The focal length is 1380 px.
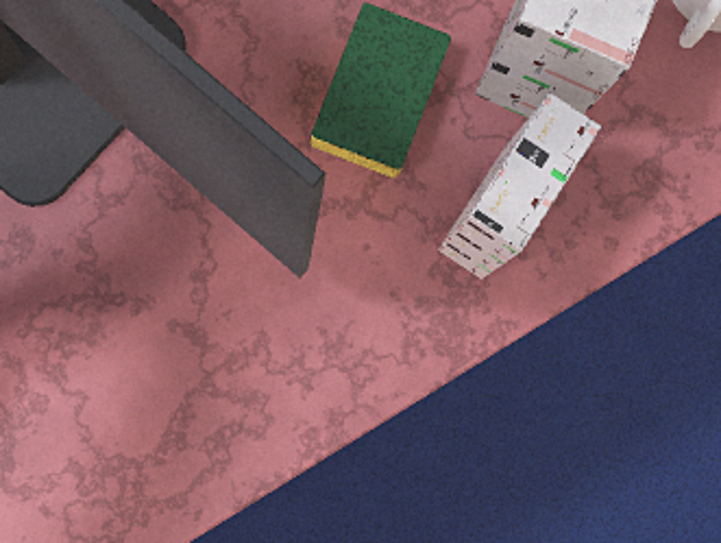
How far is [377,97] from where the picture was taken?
95.2cm

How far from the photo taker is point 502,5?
100.6cm

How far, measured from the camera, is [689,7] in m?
0.99

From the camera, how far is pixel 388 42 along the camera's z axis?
95.7 centimetres
